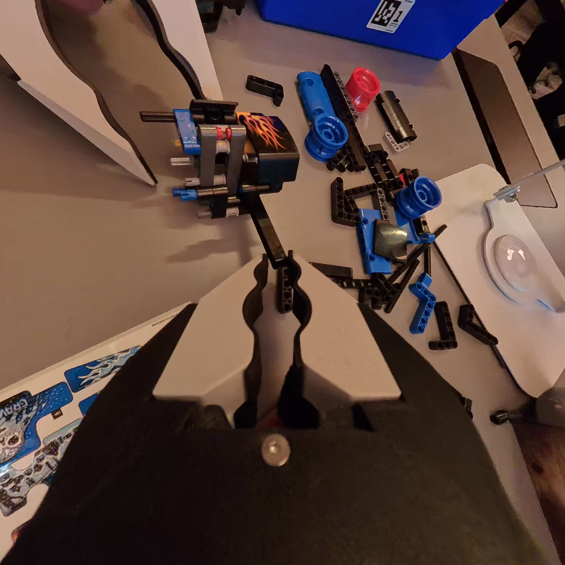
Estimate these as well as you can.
Find the distance between pixel x=125, y=105 and the camera. Give it in cm.
Around 16.4 centimetres.
what is distance of pixel x=200, y=140 to the camera
Give it in cm.
Around 11.5 centimetres.
closer to camera: pixel x=136, y=288 or pixel x=553, y=40?
Pixel x=136, y=288.
Distance from camera: which is greater, pixel x=160, y=397 or pixel x=277, y=141?
Pixel x=277, y=141.
the depth at pixel x=326, y=83? Give it in cm.
Around 23.5 centimetres.
In three-dimensional space, how far apart are pixel x=160, y=397 and pixel x=553, y=40? Give it in cm.
Around 237.5 centimetres.
